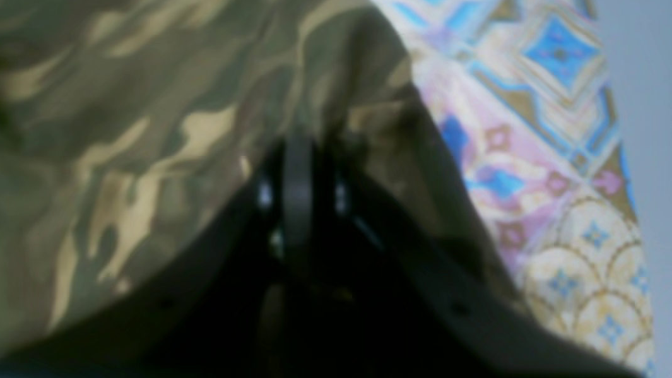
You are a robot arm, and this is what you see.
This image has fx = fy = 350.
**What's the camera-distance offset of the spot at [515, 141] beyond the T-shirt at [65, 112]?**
3.2 cm

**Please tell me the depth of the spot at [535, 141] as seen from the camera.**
16.6 cm

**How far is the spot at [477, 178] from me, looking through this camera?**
16.0 cm

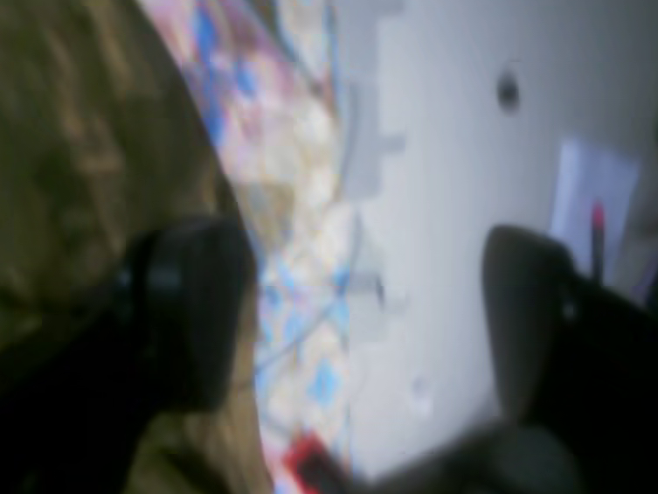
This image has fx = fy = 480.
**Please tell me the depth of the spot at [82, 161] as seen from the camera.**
24.2 cm

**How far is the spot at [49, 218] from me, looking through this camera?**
23.9 cm

